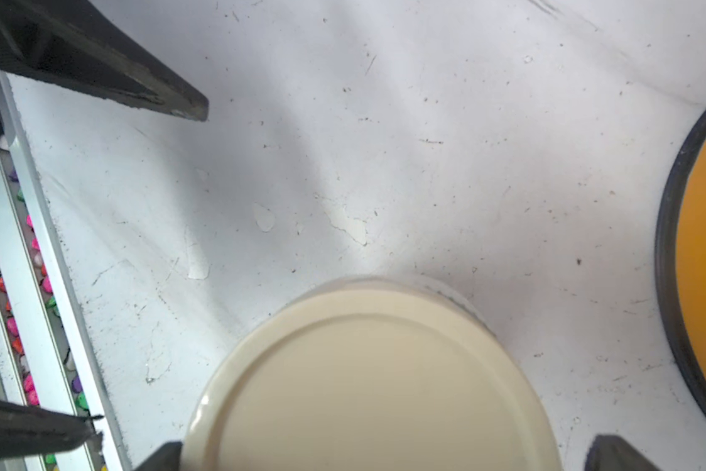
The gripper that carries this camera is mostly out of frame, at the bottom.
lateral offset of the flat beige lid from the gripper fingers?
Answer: Left 3 mm
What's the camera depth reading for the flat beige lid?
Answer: 88 mm
